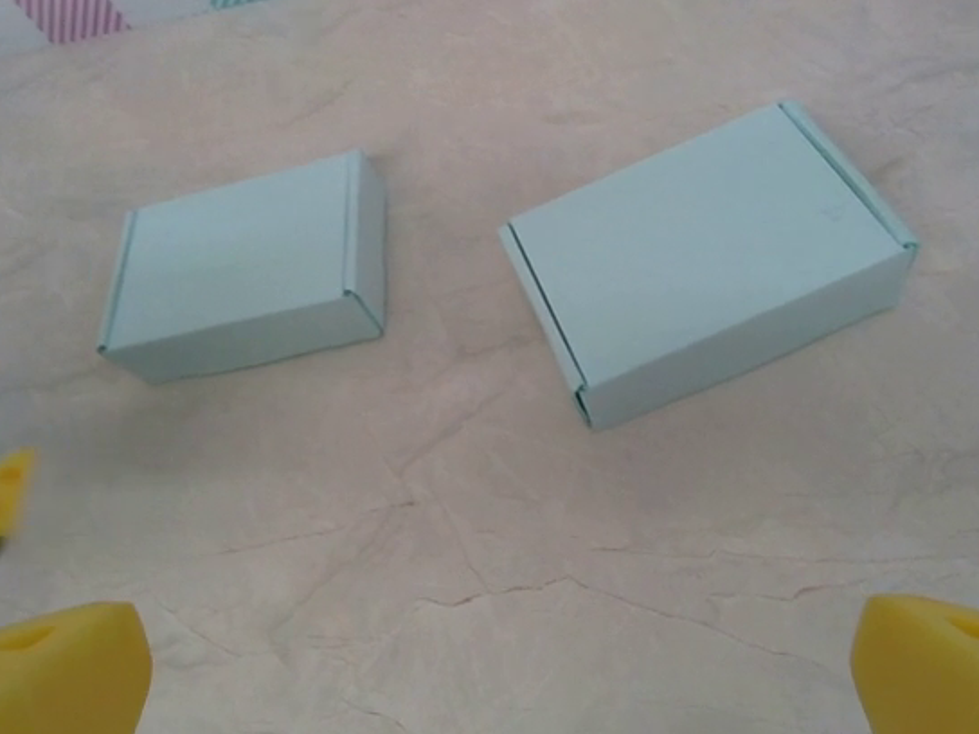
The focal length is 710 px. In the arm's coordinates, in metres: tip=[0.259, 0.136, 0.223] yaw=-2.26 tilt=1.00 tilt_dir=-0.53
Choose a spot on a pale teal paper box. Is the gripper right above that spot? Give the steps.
Pale teal paper box: at (733, 249)
Where the gripper would land: (630, 724)
Error right in the picture ≈ 0.067 m
Error up in the picture ≈ 0.182 m
Picture right, in the arm's axes = (cos(yaw), sin(yaw)) = (cos(-2.26), sin(-2.26)) = (-0.636, -0.772)
Picture up, in the arm's axes = (-sin(yaw), cos(yaw)) = (0.772, -0.636)
Move = error right × picture right + error up × picture up = 0.067 × (-0.636, -0.772) + 0.182 × (0.772, -0.636) = (0.098, -0.167) m
New position = tip + move = (0.259, 0.136) + (0.098, -0.167) = (0.357, -0.031) m
Distance to move = √(0.098² + (-0.167)²) = 0.194 m
Lined up (within 0.02 m)? 0.194 ≥ 0.02, so no
